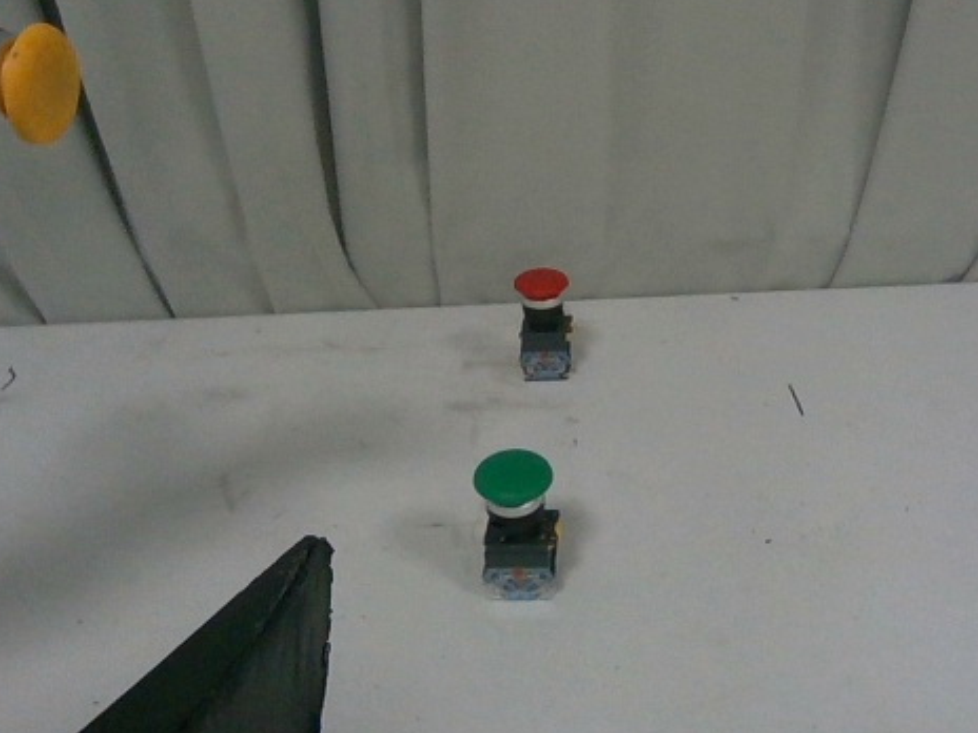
- If crop_x is updated from the green-capped button seen at 515,479's center x to the yellow cap seen at 36,72's center x, does the crop move toward the left or right?
= left
- To widen the gap between the yellow cap seen at 36,72 and the green-capped button seen at 515,479 by moving only the yellow cap seen at 36,72, should it be shoved left or right in the image?
= left
- If the red button seen at 542,283 and the yellow cap seen at 36,72 were lined up directly in front of the lens without changing how far each is from it, which would be at least partly hidden, the red button seen at 542,283 or the yellow cap seen at 36,72?
= the red button
- Would the yellow cap seen at 36,72 need a longer hook than the red button seen at 542,283 to pull it in to the camera?
= no
